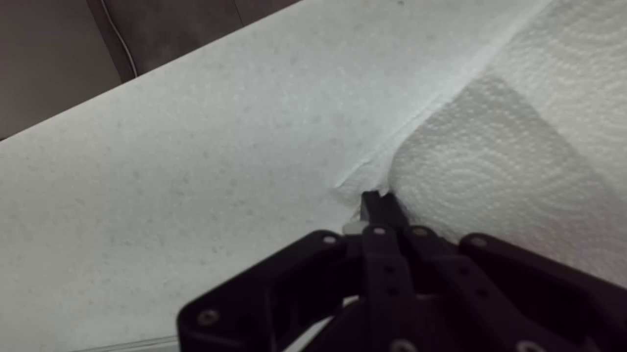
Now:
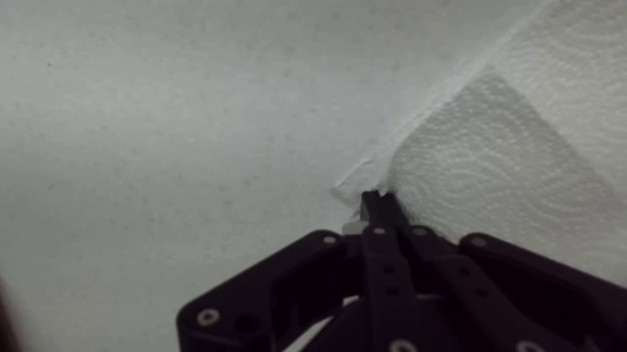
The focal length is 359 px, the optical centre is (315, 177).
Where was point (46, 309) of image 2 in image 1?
out of view
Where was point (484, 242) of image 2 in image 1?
on the gripper
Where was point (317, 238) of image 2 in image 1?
on the gripper
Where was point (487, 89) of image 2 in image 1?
moved
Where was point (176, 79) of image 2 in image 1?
out of view
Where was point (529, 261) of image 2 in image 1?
on the gripper
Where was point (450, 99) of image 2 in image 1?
moved
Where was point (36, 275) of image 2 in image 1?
out of view
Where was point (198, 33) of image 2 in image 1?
out of view
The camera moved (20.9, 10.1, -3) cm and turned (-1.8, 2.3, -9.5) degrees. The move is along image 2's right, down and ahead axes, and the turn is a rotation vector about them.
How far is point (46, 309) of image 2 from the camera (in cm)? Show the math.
In image 1: out of view, so can't triangulate
Estimated depth: about 26.6 cm
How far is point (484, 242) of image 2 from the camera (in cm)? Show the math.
In image 1: it moves with the camera, so can't triangulate
Estimated depth: about 11.9 cm
